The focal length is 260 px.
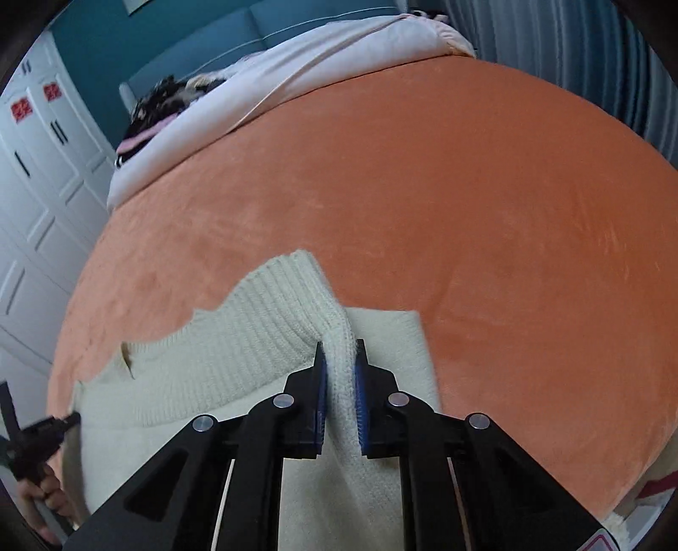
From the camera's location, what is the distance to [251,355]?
0.201 metres

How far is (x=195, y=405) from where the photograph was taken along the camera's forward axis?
0.622ft

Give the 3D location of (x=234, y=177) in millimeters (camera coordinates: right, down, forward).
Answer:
(-204, -211, 446)

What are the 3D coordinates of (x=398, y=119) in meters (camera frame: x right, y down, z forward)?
(0.110, -0.316, 0.412)

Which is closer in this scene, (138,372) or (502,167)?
(138,372)

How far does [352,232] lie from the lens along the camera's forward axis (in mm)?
270

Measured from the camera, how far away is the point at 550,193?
0.751 feet

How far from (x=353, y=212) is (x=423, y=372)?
19.4cm

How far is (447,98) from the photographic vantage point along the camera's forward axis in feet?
1.456

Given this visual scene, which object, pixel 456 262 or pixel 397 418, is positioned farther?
pixel 456 262

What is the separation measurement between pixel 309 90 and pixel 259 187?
0.597 metres

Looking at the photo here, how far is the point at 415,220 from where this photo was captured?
0.840 ft

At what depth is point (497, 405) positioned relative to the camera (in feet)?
0.473

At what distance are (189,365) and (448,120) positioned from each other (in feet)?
1.752

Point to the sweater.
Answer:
[237,339]

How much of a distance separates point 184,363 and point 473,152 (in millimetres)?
442

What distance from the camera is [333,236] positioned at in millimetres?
274

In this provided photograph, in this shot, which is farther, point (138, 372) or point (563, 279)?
point (138, 372)
